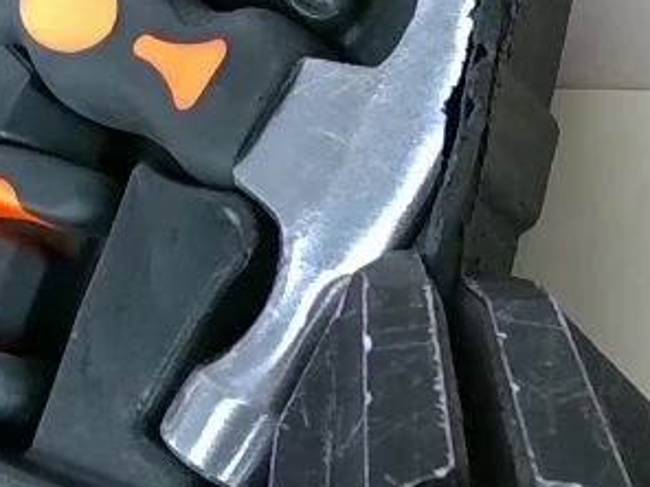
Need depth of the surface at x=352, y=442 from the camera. ~65 millimetres
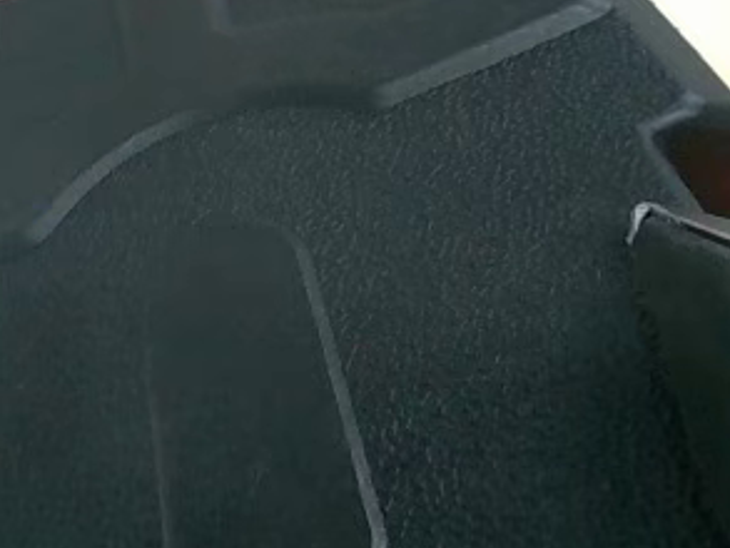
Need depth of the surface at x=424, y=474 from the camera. ~95 millimetres
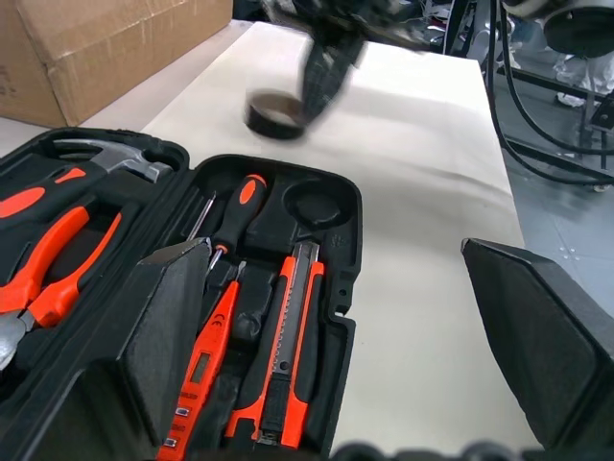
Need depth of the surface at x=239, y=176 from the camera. ~326 millimetres
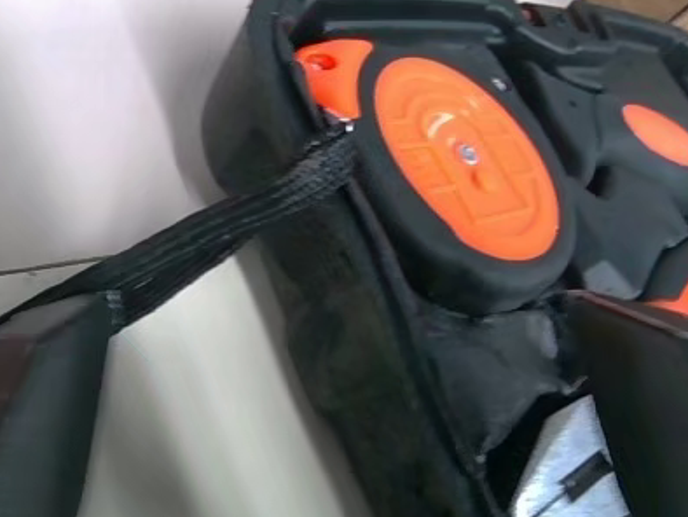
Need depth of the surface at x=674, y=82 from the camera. ~236 millimetres
